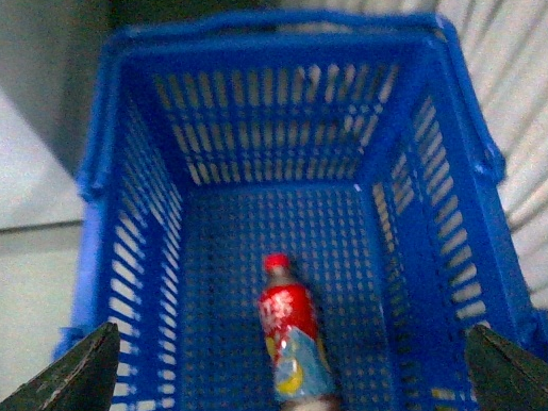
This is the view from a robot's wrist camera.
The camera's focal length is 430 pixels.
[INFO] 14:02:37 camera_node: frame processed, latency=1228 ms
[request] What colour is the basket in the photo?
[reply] Blue
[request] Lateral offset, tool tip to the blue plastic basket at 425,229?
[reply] right by 6.3 in
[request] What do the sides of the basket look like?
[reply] Rows of small openings
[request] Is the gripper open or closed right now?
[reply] The gripper is open.
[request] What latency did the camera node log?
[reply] 1228 ms
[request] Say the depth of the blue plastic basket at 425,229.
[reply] 16.4 in
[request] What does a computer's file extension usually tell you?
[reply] The type of file
